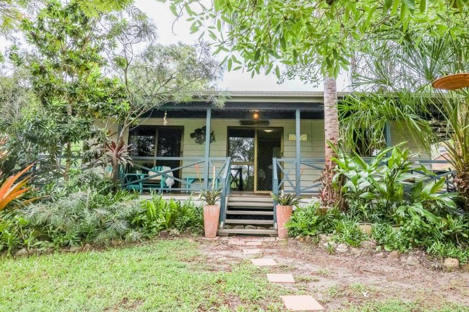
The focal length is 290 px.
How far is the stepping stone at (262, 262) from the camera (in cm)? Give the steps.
Opposite edges: (251, 262), (276, 262)
Real span ≈ 29.7 cm
Span in pixels = 276 - 251 = 25 px
Distance = focal length · real span / span in pixels = 290 · 29.7 / 25 = 344.5 cm
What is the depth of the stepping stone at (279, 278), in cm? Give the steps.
Opposite edges: (267, 277), (294, 278)
Real span ≈ 27.0 cm
Span in pixels = √((294 - 267)² + (278 - 277)²) = 27 px
Distance = focal length · real span / span in pixels = 290 · 27.0 / 27 = 290.0 cm
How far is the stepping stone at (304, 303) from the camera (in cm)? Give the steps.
Opposite edges: (281, 296), (323, 309)
Real span ≈ 35.3 cm
Span in pixels = √((323 - 281)² + (309 - 296)²) = 44 px
Distance = focal length · real span / span in pixels = 290 · 35.3 / 44 = 232.7 cm
